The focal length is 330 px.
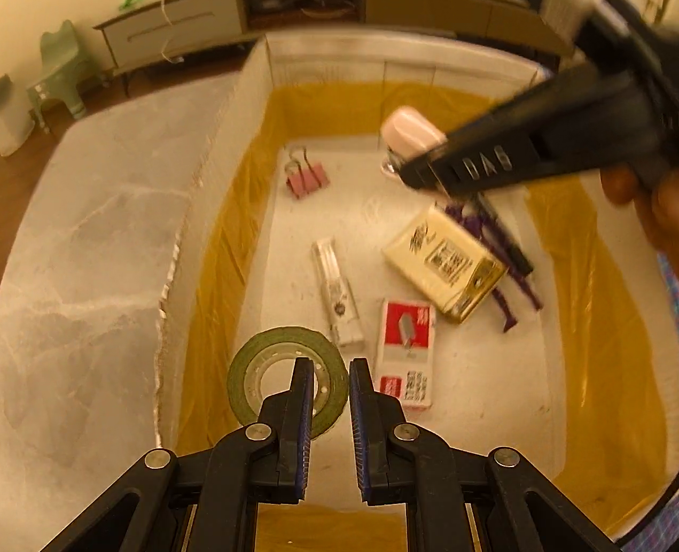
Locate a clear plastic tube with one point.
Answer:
(337, 297)

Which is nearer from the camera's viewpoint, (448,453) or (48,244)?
(448,453)

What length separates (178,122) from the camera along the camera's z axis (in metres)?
0.340

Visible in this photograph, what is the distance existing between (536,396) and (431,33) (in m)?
1.501

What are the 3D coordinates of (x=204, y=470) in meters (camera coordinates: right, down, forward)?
(-0.033, 0.049, 0.067)

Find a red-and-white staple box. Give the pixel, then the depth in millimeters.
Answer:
(407, 350), 201 millimeters

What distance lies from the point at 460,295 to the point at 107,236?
1.030 feet

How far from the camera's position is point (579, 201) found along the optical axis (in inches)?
7.21

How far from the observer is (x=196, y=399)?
0.124m

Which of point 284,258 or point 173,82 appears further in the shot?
point 173,82

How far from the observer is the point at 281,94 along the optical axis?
9.28 inches

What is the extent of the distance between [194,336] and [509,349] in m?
0.207

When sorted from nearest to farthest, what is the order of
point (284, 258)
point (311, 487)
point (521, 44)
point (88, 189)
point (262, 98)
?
point (311, 487)
point (262, 98)
point (284, 258)
point (88, 189)
point (521, 44)

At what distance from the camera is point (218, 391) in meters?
0.147

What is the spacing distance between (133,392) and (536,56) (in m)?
2.114

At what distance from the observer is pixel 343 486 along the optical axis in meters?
0.175

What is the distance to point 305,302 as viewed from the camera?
23.1cm

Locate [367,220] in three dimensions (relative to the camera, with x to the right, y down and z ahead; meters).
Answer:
(0.023, -0.045, 0.264)

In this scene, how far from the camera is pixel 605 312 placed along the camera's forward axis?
0.507 ft
